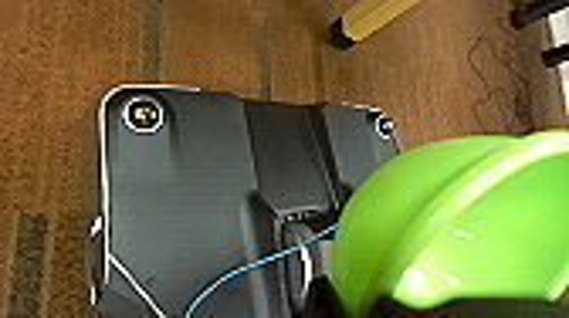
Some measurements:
* **direct distance the surface at (235,184)–the surface at (228,299) (m):** 0.18
* **the surface at (262,275) vs the surface at (313,204) farther:** surface at (313,204)
* **the surface at (116,25) depth (from camera) (m):** 0.75
